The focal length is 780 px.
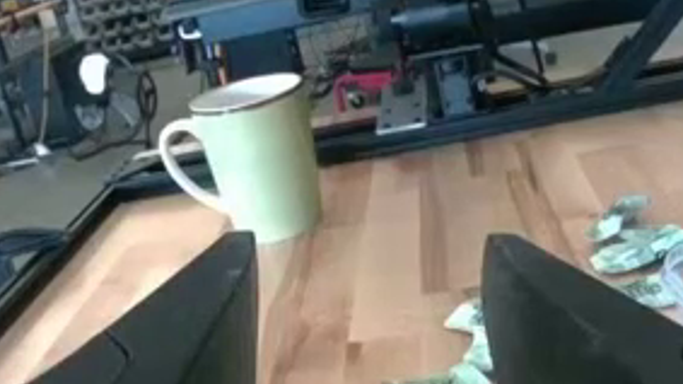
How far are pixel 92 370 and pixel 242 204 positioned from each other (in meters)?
0.424

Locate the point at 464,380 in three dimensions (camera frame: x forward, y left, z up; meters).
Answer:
(0.338, -0.051, -0.078)

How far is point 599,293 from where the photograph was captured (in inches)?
3.42

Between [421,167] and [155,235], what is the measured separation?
0.187 metres

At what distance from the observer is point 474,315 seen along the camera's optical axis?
378 millimetres

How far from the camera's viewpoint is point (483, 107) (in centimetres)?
61.3

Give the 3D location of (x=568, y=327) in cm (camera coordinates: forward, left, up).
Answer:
(8.1, -2.3, -1.3)

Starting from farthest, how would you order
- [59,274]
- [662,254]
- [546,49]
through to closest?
1. [546,49]
2. [59,274]
3. [662,254]

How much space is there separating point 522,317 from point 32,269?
0.486 meters

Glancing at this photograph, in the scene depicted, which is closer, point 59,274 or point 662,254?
point 662,254

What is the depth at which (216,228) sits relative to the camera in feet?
1.725

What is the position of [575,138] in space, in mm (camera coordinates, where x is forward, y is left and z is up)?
(515, -151, 35)

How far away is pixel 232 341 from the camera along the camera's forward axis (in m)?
0.084

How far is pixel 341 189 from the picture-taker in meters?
0.533

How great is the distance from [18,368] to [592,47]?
0.495m

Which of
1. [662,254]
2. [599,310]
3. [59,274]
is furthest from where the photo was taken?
[59,274]

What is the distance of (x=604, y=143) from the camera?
498 mm

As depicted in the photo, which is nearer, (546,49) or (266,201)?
(266,201)

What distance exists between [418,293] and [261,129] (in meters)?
0.142

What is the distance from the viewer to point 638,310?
83 millimetres

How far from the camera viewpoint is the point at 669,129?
493mm

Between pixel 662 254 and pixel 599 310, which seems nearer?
pixel 599 310

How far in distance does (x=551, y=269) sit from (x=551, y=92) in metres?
0.525
